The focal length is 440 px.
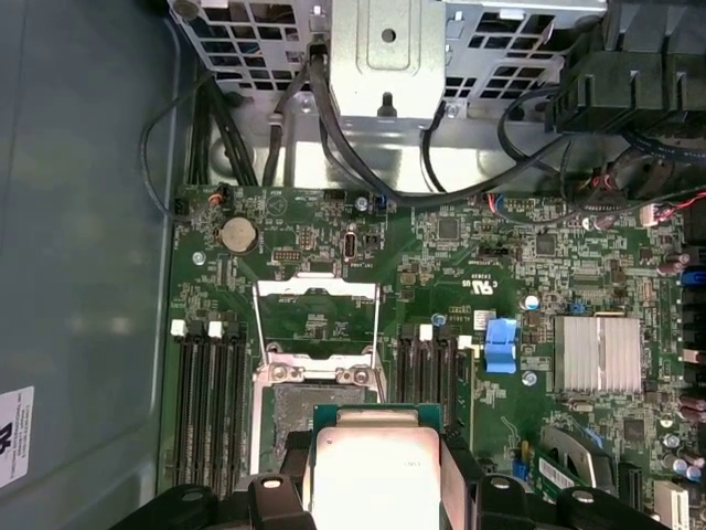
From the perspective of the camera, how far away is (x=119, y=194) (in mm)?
199

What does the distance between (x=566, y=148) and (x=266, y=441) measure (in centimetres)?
24.1

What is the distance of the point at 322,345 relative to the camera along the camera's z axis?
0.253m

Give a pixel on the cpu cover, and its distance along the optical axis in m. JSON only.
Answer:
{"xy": [342, 288], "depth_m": 0.256}

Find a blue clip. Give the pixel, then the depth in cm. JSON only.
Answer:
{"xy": [501, 342], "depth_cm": 25.0}

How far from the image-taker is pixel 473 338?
0.832 feet

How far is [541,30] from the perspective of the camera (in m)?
0.203

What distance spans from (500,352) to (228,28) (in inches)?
8.77

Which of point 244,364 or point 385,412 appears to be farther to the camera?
point 244,364

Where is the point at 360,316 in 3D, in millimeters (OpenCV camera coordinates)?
(5, 27, 254)

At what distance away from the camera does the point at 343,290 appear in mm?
255

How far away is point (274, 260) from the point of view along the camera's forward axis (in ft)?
0.843

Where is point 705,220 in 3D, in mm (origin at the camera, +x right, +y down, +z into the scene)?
(202, -28, 246)

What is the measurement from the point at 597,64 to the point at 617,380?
16.4 cm

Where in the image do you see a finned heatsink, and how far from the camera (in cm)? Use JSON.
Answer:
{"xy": [597, 354], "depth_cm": 24.2}

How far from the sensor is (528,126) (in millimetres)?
280

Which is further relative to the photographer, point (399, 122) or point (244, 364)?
point (244, 364)

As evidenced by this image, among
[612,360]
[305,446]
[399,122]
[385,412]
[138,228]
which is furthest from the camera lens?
[612,360]

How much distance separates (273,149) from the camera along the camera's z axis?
0.277m

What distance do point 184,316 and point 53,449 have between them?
102mm
